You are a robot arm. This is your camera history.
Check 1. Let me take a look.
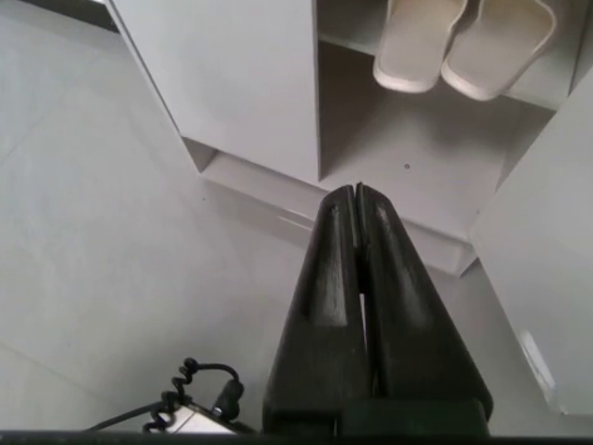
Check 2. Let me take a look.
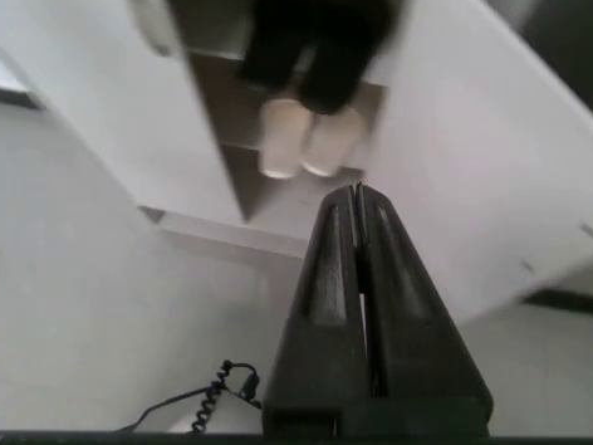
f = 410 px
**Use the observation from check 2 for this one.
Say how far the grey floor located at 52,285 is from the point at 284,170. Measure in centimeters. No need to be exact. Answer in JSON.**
{"answer_cm": 79}

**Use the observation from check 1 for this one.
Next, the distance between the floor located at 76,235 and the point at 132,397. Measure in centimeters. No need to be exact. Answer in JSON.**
{"answer_cm": 37}

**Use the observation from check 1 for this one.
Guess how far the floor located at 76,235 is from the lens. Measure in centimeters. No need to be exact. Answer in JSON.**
{"answer_cm": 92}

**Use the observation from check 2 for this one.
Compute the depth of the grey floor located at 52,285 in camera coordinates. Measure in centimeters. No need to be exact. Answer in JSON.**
{"answer_cm": 117}

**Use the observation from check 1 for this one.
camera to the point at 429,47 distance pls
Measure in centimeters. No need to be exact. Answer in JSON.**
{"answer_cm": 50}

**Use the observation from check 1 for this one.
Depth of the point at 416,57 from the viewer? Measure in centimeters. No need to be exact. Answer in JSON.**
{"answer_cm": 49}

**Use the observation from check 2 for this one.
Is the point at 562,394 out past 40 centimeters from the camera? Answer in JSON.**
{"answer": true}

